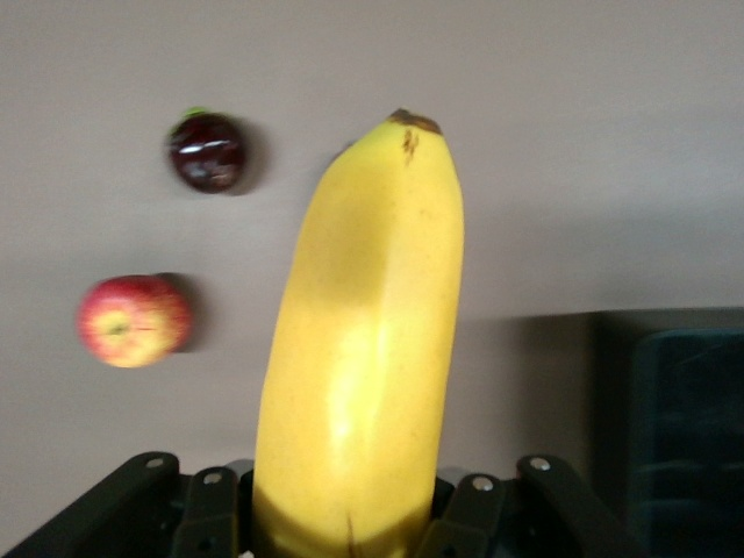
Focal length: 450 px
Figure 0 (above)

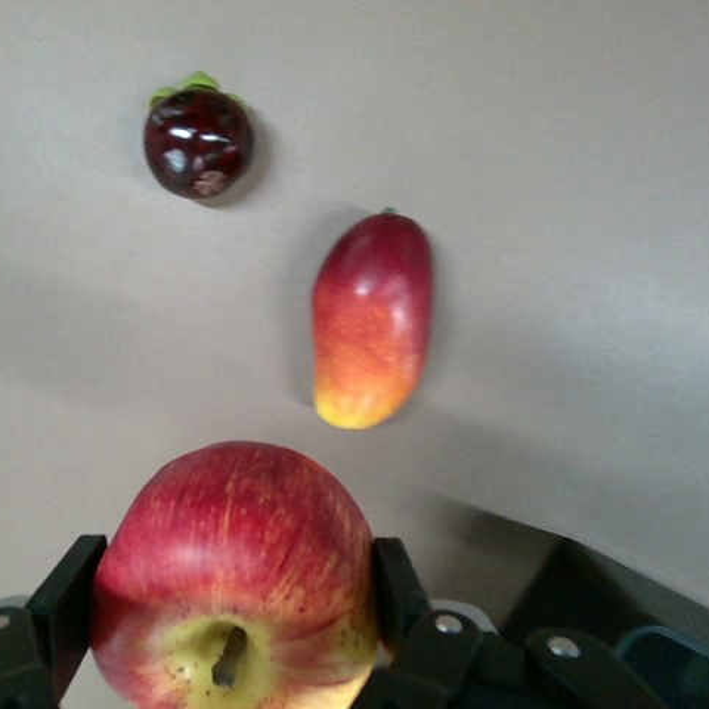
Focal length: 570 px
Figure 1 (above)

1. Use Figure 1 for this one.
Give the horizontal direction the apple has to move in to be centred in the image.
right
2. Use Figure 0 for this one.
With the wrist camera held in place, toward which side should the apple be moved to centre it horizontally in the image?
right
